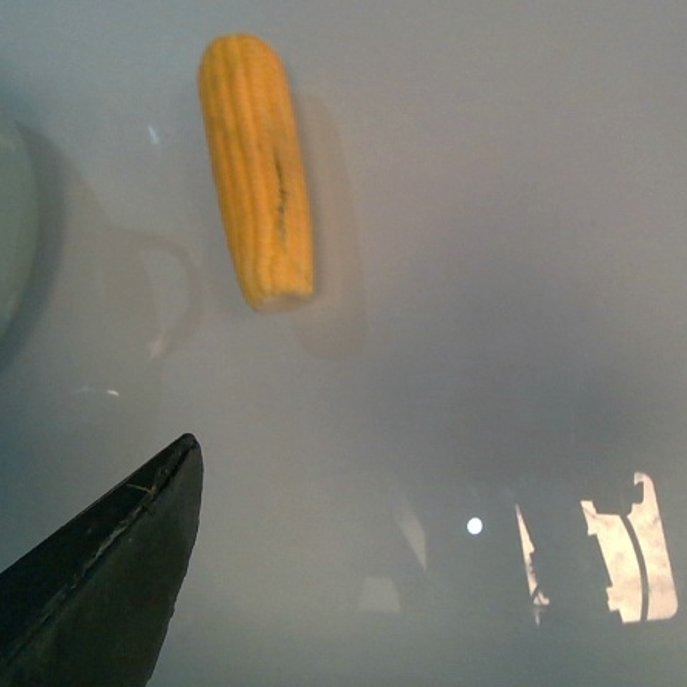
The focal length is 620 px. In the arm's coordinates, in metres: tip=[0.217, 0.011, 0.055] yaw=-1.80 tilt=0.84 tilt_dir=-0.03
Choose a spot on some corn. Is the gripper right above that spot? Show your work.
Corn: at (251, 129)
Spot straight below the gripper: (513, 493)
Gap right in the image ~ -0.124 m
Gap up in the image ~ 0.180 m
Image right, in the arm's axes = (cos(yaw), sin(yaw)) = (cos(-1.80), sin(-1.80)) = (-0.227, -0.974)
Image up, in the arm's axes = (-sin(yaw), cos(yaw)) = (0.974, -0.227)
Move = gap right * image right + gap up * image up = -0.124 * (-0.227, -0.974) + 0.180 * (0.974, -0.227) = (0.203, 0.080) m
Target = tip + move = (0.217, 0.011) + (0.203, 0.080) = (0.420, 0.091) m
Distance to move = sqrt(0.203**2 + 0.080**2) = 0.218 m
Lined up (within 0.02 m)? 0.218 >= 0.02, so no
